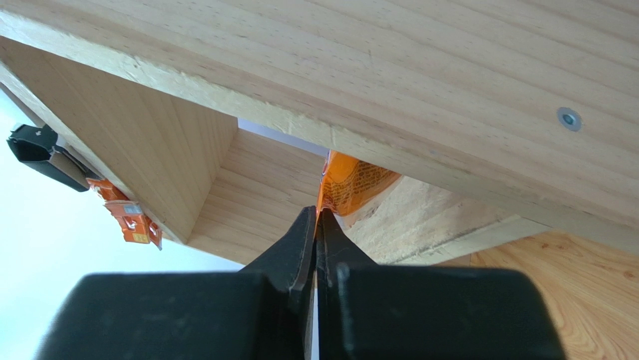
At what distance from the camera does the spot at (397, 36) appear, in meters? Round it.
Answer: ~0.12 meters
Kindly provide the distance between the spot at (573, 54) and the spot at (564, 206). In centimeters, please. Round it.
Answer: ~7 centimeters
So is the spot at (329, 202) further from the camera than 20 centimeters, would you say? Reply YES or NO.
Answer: NO
